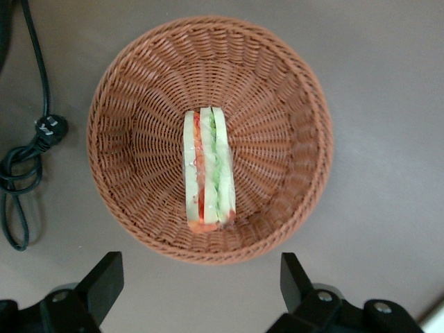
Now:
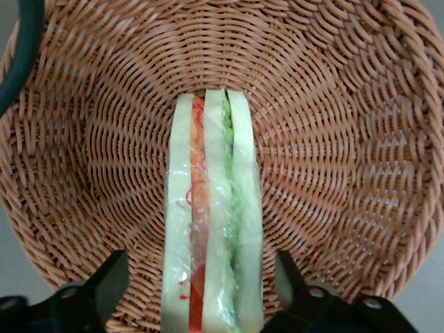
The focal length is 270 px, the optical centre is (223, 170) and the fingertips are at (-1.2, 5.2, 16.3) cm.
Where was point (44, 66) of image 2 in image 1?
[112, 102]
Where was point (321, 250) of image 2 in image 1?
[276, 196]
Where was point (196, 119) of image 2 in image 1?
[196, 124]
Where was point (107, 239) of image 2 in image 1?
[149, 200]
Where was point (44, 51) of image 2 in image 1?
[112, 95]
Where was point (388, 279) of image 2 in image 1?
[304, 202]
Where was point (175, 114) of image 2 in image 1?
[184, 122]
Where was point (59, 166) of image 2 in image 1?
[119, 157]
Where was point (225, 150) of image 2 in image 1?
[211, 139]
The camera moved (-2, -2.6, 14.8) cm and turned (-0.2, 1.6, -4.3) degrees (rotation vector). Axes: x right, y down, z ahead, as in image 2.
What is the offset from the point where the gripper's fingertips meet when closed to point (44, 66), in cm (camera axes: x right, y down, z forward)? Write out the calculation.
Match in image 1: (112, 102)
Lens distortion: small
Without the rotation = (112, 102) rotated by (0.2, -1.6, 4.3) degrees = (109, 92)
Disparity in x = 109 - 44 = 65 px
Pixels from centre = 109 - 223 = -114 px
Depth = (focal length * move right - pixels from centre * move ahead) / disparity = (270 * (-2) - (-114) * 14.8) / 65 = (-540 - (-1687.2)) / 65 = 1147.2 / 65 = 17.6 cm
Right of the camera: about -11.8 cm
Down from the camera: about -6.9 cm
Offset = (right, down, depth) - fingertips = (-11.8, -6.9, 17.6) - (-1.2, 5.2, 16.3) = (-10.6, -12.1, 1.3) cm
If I closed now, would that point be between the fingertips? no
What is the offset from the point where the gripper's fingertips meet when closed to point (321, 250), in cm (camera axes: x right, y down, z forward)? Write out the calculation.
Match in image 1: (276, 196)
Lens distortion: small
Without the rotation = (276, 196) rotated by (0.2, -1.6, 4.3) degrees = (266, 199)
Disparity in x = 266 - 321 = -55 px
Pixels from centre = 266 - 223 = 43 px
Depth = (focal length * move right - pixels from centre * move ahead) / disparity = (270 * (-2) - 43 * 14.8) / (-55) = (-540 - 636.4) / (-55) = -1176.4 / (-55) = 21.4 cm
Right of the camera = (x - centre x) * depth / focal length = (321 - 223) * 21.4 / 270 = 7.8 cm
Down from the camera = (y - centre y) * depth / focal length = (250 - 170) * 21.4 / 270 = 6.3 cm
Offset = (right, down, depth) - fingertips = (7.8, 6.3, 21.4) - (-1.2, 5.2, 16.3) = (9.0, 1.1, 5.1) cm
If I closed now, would that point be between the fingertips? no
